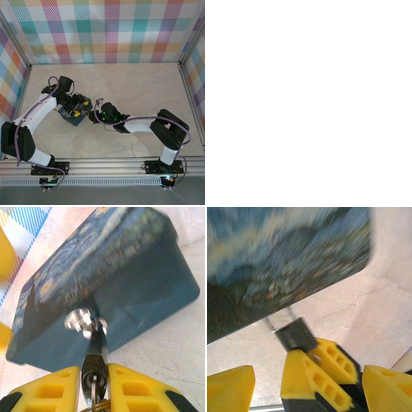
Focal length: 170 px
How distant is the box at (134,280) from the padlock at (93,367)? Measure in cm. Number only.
6.1
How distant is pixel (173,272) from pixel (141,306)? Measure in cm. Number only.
3.2
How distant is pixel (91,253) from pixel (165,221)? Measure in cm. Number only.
5.3
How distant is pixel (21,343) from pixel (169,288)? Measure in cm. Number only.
12.9
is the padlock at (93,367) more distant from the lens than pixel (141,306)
no
